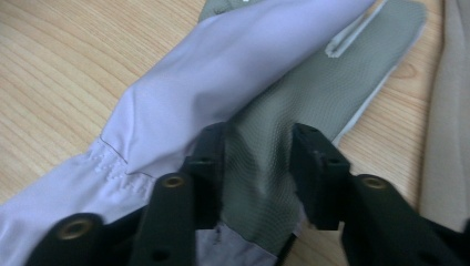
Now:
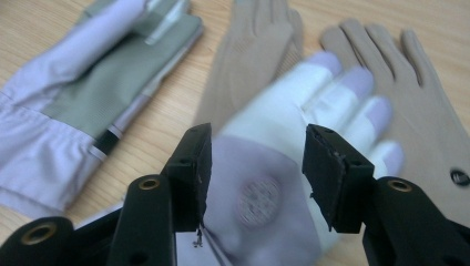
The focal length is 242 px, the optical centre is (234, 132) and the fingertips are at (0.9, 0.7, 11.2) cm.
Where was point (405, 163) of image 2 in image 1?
out of view
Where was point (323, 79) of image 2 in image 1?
out of view
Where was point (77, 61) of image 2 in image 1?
[243, 93]
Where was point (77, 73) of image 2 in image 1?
[235, 113]
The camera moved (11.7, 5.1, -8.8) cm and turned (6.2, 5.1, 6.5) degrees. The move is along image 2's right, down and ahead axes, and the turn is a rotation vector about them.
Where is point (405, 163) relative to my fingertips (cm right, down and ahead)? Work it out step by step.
Match in image 1: out of view, so can't triangulate
Estimated depth ≈ 18.3 cm
Right of the camera = (x - centre x) · depth / focal length = (405 - 234) · 18.3 / 242 = 12.9 cm
Down from the camera = (y - centre y) · depth / focal length = (163 - 132) · 18.3 / 242 = 2.3 cm
Offset = (right, down, depth) - fingertips = (12.9, 2.3, 18.3) - (0.9, 0.7, 11.2) = (12.0, 1.6, 7.1) cm
Between the fingers? no
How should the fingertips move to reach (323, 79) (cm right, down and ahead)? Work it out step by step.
Match in image 1: out of view, so can't triangulate
Estimated depth ≈ 17.8 cm
Right of the camera = (x - centre x) · depth / focal length = (323 - 234) · 17.8 / 242 = 6.5 cm
Down from the camera = (y - centre y) · depth / focal length = (79 - 132) · 17.8 / 242 = -3.9 cm
Offset = (right, down, depth) - fingertips = (6.5, -3.9, 17.8) - (0.9, 0.7, 11.2) = (5.6, -4.6, 6.6) cm
Between the fingers? no
